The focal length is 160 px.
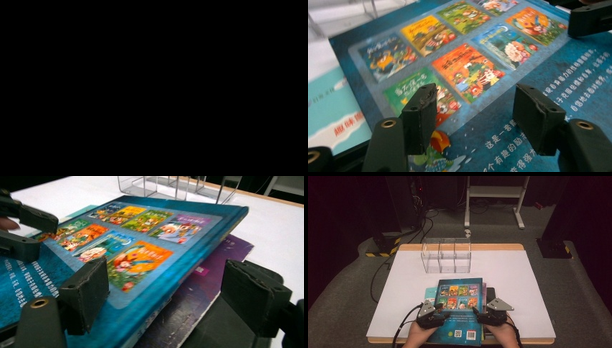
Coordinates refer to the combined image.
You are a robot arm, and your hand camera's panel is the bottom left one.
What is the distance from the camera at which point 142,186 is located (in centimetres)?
40.3

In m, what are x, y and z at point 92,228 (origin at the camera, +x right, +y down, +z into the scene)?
(-0.077, -0.043, 0.203)

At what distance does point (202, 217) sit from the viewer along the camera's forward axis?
0.579 feet

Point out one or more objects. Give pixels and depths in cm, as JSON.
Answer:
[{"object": "purple book", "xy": [216, 257], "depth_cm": 16.3}]

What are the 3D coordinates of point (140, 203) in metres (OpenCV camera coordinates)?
(-0.017, -0.092, 0.245)

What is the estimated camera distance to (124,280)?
0.103 meters

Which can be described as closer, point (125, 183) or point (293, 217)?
point (293, 217)

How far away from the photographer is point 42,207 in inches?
13.18

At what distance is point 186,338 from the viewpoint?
10.8cm

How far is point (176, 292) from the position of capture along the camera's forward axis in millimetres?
134

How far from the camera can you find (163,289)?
0.348 ft

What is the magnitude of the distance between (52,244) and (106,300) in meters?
0.138

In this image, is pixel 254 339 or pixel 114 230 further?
pixel 114 230

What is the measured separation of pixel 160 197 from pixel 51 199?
255 mm

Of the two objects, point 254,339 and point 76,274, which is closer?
point 76,274

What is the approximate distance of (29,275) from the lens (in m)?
0.138

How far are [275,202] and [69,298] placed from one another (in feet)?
1.477

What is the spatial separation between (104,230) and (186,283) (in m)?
0.118
